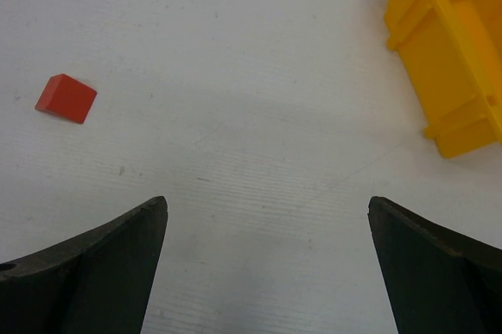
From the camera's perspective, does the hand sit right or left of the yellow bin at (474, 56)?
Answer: Left
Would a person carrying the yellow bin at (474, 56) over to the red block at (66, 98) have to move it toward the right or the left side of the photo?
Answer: Left
